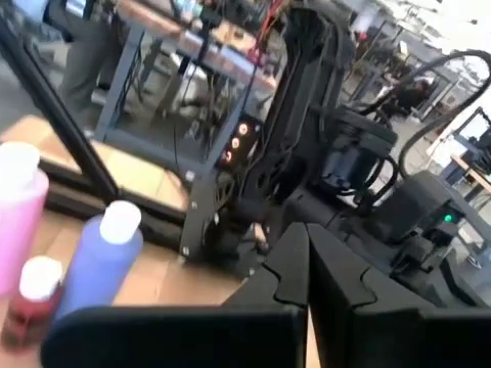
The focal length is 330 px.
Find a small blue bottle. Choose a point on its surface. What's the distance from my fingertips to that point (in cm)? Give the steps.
Where the fingertips would meet: pixel (309, 237), depth ≈ 10.9 cm
Small blue bottle: pixel (110, 241), depth ≈ 27.3 cm
Forward = object depth - fingertip depth = 27.3 - 10.9 = 16.4 cm
Right of the fingertips ≈ -14.8 cm
Down from the fingertips ≈ 3.1 cm
Straight-line distance = √(forward² + right² + down²) = √(16.4² + (-14.8)² + 3.1²) = 22.3 cm
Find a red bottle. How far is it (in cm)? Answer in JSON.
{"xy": [36, 300], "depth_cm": 26.8}
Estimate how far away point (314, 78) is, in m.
0.384
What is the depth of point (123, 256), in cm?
27.6
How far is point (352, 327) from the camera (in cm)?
6.2
